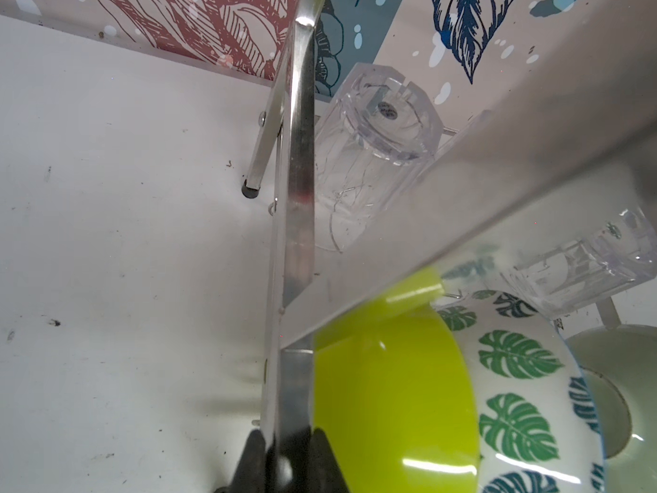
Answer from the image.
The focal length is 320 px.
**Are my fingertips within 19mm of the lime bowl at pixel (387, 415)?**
no

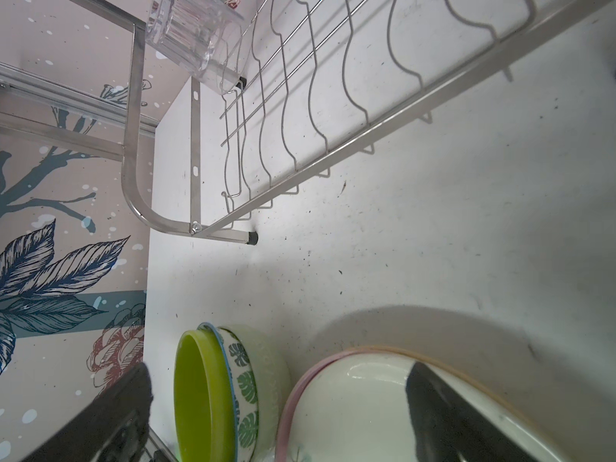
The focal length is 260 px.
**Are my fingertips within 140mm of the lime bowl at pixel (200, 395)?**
no

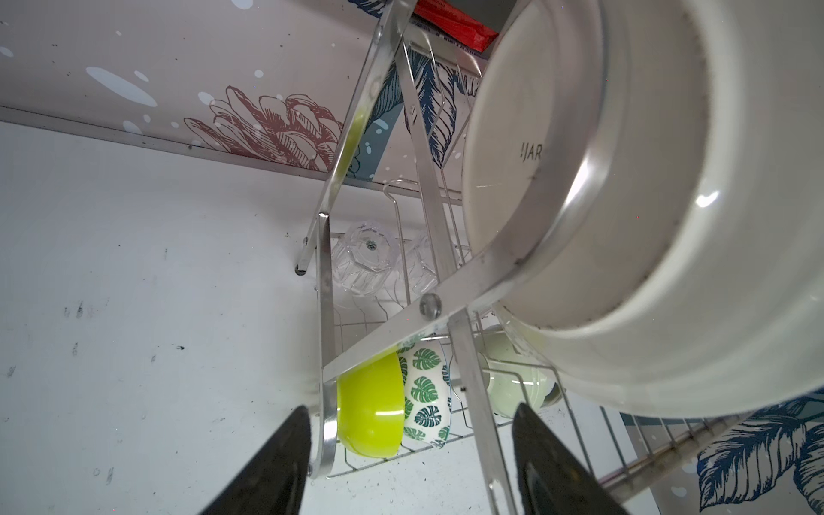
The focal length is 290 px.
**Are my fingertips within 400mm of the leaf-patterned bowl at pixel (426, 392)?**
yes

